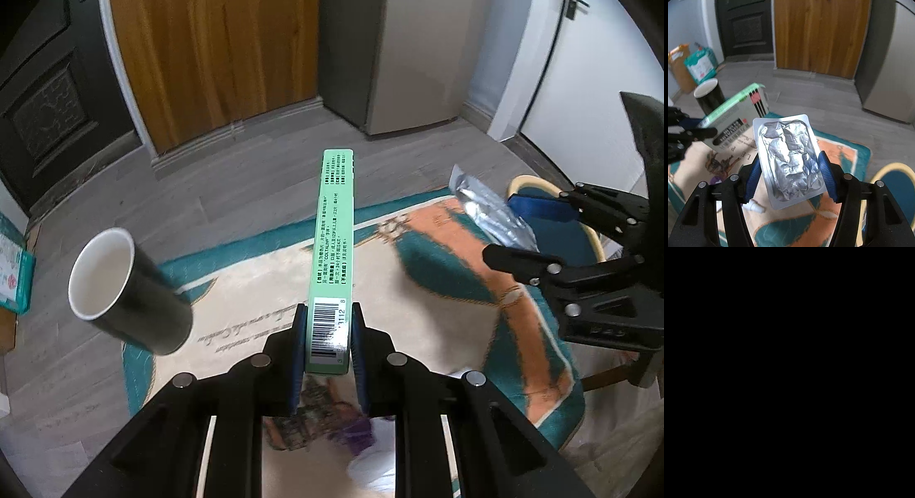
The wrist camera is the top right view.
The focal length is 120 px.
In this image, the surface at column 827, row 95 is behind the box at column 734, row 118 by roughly 23.4 inches.
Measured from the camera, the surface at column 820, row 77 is 32.6 inches away.
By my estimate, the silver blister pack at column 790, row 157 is 4.5 inches from the camera.
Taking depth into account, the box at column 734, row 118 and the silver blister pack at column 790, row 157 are 4.4 inches apart.
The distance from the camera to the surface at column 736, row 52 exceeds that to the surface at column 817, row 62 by 20.1 inches.
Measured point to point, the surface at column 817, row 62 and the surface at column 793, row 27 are 12.1 inches apart.
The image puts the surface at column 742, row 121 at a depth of 7.2 inches.
